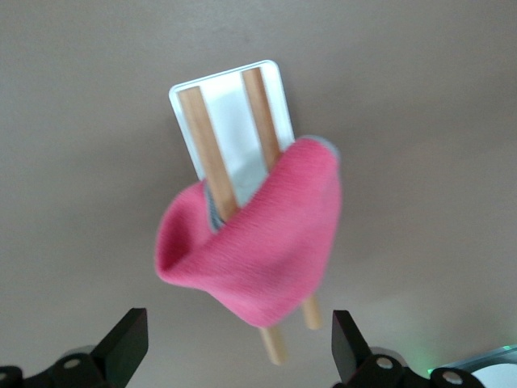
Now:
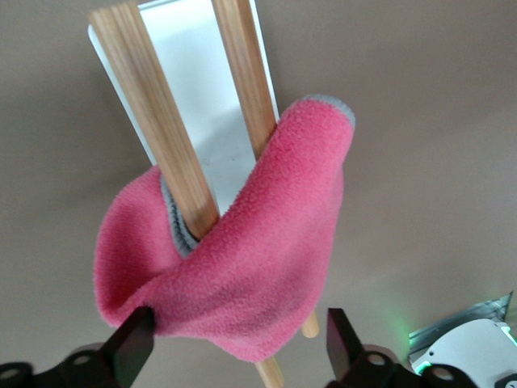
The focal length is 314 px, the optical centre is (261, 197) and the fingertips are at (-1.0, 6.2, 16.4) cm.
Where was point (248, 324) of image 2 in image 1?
[255, 288]
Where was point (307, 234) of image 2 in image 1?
[298, 227]
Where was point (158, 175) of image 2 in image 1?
[203, 184]
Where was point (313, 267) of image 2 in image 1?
[309, 259]
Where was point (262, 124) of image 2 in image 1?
[271, 152]
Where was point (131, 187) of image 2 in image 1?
[185, 192]
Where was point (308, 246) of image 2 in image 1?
[302, 239]
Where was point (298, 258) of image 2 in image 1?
[294, 246]
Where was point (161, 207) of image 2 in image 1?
[204, 206]
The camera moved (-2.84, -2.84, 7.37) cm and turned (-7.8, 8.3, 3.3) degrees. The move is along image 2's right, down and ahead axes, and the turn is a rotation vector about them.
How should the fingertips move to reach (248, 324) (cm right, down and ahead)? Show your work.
In image 1: (255, 288)
Lens distortion: small
Without the rotation = (255, 288) rotated by (7.8, -8.3, -3.3) degrees = (214, 245)
Shift in y = 245 − 324 = -79 px
Pixels from centre = 245 − 197 = 48 px
Depth = (focal length × move down − pixels from centre × move ahead) / shift = (314 × (-2.84) − 48 × 7.37) / (-79) = (-891.76 − 353.76) / (-79) = -1245.52 / (-79) = 15.8 cm
Right of the camera = (x − centre x) × depth / focal length = (248 − 261) × 15.8 / 314 = -0.7 cm
Down from the camera = (y − centre y) × depth / focal length = (324 − 197) × 15.8 / 314 = 6.4 cm
From the fingertips = (right, down, depth) − fingertips = (-0.7, 6.4, 15.8) − (-1.0, 6.2, 16.4) = (0.3, 0.2, -0.6) cm
Between the fingers? yes
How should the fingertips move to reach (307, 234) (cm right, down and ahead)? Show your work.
In image 1: (298, 227)
Lens distortion: small
Without the rotation = (298, 227) rotated by (7.8, -8.3, -3.3) degrees = (253, 183)
Shift in x = 253 − 307 = -54 px
Pixels from centre = 253 − 261 = -8 px
Depth = (focal length × move right − pixels from centre × move ahead) / shift = (314 × (-2.84) − (-8) × 7.37) / (-54) = (-891.76 − (-58.96)) / (-54) = -832.8 / (-54) = 15.4 cm
Right of the camera = (x − centre x) × depth / focal length = (307 − 261) × 15.4 / 314 = 2.3 cm
Down from the camera = (y − centre y) × depth / focal length = (234 − 197) × 15.4 / 314 = 1.8 cm
From the fingertips = (right, down, depth) − fingertips = (2.3, 1.8, 15.4) − (-1.0, 6.2, 16.4) = (3.3, -4.4, -1.0) cm
Between the fingers? no
